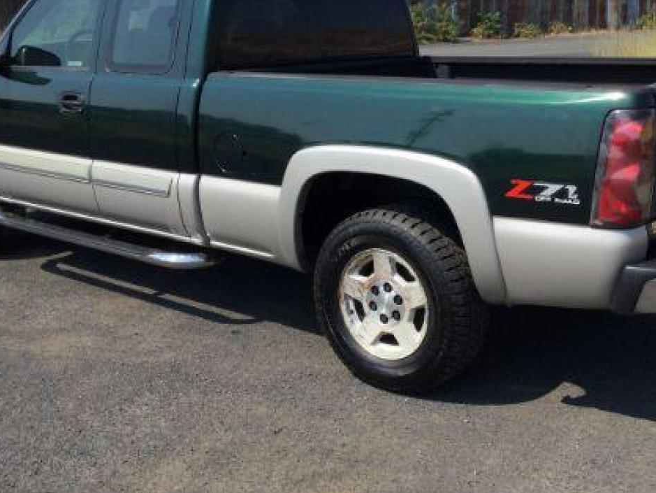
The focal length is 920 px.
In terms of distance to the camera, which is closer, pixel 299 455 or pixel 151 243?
pixel 299 455

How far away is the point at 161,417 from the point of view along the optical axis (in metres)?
3.95

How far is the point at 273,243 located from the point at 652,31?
16.9 m

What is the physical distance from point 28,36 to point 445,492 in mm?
3895

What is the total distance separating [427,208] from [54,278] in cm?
293

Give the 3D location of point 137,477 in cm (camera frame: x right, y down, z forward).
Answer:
(-70, 85, 346)

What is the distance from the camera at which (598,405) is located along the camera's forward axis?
4.00 metres

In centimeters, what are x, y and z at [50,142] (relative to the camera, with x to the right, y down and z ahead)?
(-161, -61, 534)

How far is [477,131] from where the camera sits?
11.7ft

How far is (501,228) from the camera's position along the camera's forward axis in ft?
11.8

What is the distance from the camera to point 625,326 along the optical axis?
16.1 feet

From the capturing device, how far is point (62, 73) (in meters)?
5.24

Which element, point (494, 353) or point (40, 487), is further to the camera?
point (494, 353)

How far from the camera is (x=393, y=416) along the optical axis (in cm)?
393

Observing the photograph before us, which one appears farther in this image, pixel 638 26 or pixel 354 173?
pixel 638 26

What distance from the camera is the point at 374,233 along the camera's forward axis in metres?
4.01

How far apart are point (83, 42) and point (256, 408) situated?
97.6 inches

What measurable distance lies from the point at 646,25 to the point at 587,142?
108ft

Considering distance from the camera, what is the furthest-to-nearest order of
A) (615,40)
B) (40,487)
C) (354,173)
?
1. (615,40)
2. (354,173)
3. (40,487)

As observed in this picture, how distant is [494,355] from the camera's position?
4.56m

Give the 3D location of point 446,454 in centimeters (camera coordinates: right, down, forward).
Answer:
(46, 80, 360)

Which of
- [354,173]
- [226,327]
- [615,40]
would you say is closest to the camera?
[354,173]

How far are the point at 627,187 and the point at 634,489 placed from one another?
1.08 metres
